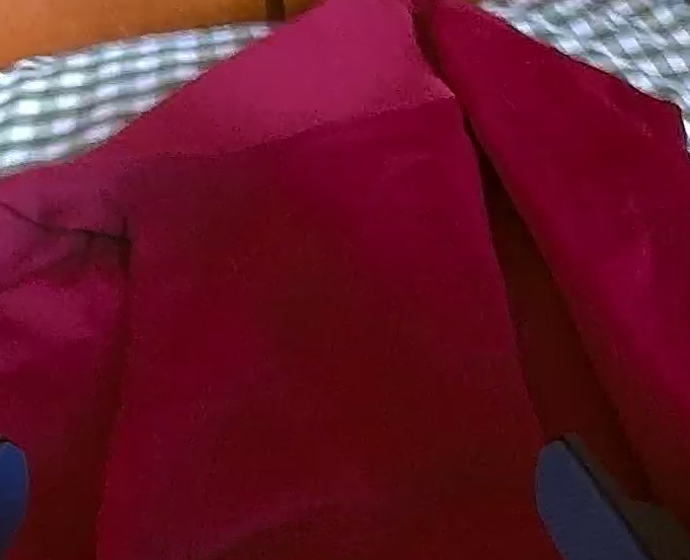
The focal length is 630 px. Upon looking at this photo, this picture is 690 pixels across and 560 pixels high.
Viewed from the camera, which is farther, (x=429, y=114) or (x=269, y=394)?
(x=429, y=114)

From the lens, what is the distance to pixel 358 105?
0.308 meters

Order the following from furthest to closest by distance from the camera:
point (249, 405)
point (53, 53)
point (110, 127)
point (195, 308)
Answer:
point (53, 53), point (110, 127), point (195, 308), point (249, 405)

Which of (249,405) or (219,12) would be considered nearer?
(249,405)

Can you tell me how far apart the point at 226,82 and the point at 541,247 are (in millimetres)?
191

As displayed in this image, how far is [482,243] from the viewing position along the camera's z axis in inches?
9.73

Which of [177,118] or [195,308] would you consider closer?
[195,308]

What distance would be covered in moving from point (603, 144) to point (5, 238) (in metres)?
0.276

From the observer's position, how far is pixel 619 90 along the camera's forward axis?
0.339m

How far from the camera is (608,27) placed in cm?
44.7

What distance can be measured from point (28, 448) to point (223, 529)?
8.6 cm

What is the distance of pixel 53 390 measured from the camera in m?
0.206

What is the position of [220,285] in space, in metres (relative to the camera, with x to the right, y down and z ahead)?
(-0.044, 0.002, 0.219)

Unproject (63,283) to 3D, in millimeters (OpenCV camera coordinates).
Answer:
(-115, 2, 236)

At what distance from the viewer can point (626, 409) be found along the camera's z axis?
188 millimetres

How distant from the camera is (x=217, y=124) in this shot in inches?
11.60

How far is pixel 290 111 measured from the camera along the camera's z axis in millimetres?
304

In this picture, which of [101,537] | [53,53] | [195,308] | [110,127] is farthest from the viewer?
[53,53]

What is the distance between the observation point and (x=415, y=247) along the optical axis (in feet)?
0.793

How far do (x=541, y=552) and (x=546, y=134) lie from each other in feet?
0.653

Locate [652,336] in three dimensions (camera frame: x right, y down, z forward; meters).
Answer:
(0.109, 0.020, 0.201)

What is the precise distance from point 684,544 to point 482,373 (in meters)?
0.128

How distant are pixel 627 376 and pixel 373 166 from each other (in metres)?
0.143
